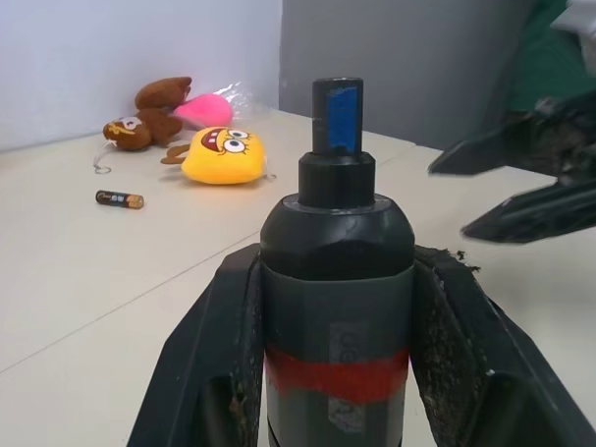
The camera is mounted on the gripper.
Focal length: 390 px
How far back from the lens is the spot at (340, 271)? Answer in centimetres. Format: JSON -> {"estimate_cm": 7.3}
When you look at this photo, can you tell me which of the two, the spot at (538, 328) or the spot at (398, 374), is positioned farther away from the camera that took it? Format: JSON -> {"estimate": "spot at (538, 328)"}
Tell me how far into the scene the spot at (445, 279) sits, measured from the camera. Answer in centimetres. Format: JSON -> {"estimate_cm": 7.3}
